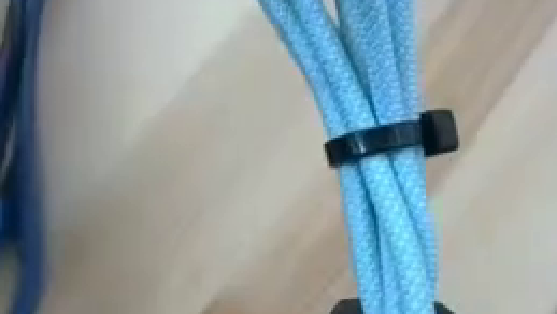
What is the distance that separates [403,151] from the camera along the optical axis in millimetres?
86

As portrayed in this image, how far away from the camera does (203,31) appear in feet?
0.674

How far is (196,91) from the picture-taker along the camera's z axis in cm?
20.4

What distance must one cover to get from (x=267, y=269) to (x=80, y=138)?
64 millimetres

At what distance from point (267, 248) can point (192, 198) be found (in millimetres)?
26

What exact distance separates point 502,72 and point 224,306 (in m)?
0.122

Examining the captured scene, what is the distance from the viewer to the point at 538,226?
234mm

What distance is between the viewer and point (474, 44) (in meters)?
0.232

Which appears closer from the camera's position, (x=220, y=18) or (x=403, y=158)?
(x=403, y=158)

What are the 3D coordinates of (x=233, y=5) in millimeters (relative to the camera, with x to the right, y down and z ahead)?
(-13, -44, 209)

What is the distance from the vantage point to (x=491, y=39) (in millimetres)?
234

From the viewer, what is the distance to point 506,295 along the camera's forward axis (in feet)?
0.747

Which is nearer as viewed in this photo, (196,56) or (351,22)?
(351,22)

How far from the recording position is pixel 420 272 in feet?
0.272

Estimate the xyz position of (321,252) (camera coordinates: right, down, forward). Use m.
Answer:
(0.013, 0.029, 0.209)

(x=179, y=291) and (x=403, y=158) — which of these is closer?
(x=403, y=158)

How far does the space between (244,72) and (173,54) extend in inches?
0.82
